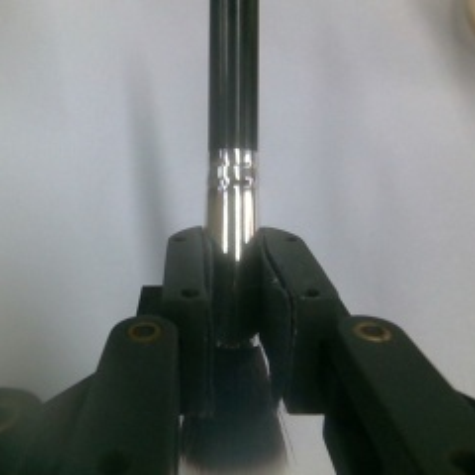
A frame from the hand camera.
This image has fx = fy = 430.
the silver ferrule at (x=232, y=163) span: 2.1 cm
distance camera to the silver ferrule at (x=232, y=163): 8.3 cm
